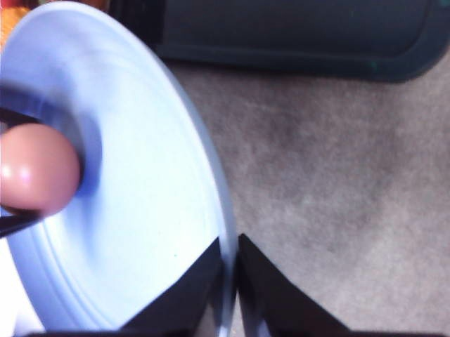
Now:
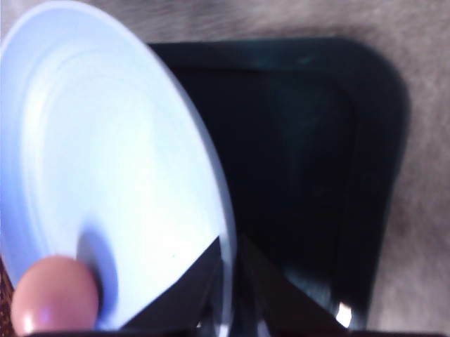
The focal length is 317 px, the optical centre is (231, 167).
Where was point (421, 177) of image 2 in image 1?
out of view
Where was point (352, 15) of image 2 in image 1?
out of view
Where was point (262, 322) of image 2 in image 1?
on the gripper
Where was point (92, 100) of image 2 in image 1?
out of view
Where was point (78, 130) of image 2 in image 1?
out of view
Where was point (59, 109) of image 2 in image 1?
out of view
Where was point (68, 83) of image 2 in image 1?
out of view
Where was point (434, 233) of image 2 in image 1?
out of view
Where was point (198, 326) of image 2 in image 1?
on the gripper
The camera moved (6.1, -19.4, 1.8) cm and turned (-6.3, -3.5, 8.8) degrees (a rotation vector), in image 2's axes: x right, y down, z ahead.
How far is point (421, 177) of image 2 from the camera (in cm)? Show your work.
In image 1: out of view, so can't triangulate
Depth ≈ 9.2 cm
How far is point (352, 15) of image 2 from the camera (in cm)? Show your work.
In image 1: out of view, so can't triangulate
Depth ≈ 9.5 cm
